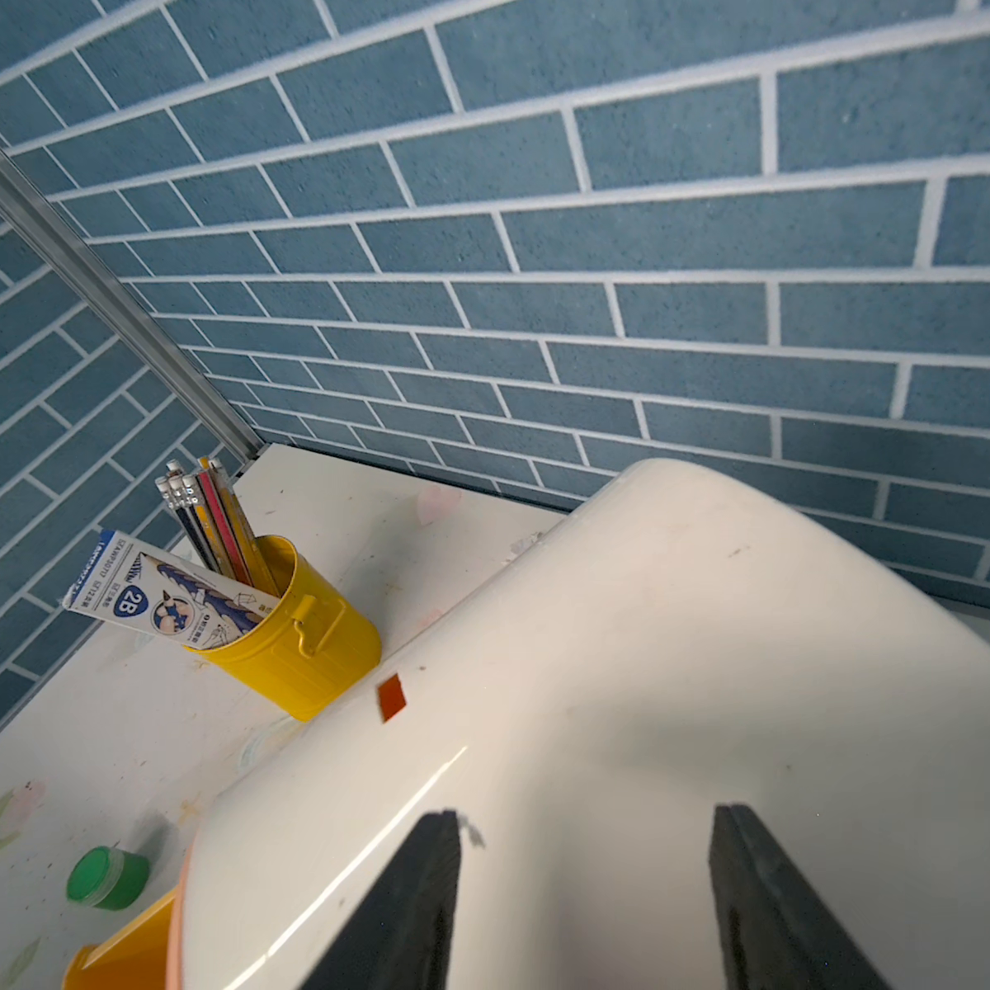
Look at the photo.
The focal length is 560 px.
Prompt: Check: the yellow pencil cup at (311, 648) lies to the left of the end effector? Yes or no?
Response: Yes

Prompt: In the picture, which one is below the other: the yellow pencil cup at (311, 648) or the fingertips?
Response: In the picture, the fingertips are below the yellow pencil cup at (311, 648).

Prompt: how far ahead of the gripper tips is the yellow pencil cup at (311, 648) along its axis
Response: The yellow pencil cup at (311, 648) lies ahead of the gripper tips, along the gripper axis, by 254 millimetres.

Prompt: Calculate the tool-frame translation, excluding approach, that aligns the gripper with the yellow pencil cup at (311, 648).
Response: To center the yellow pencil cup at (311, 648) on the tool axis, the gripper moves 190 millimetres left and 173 millimetres down.

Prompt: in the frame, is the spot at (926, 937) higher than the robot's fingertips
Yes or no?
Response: No.

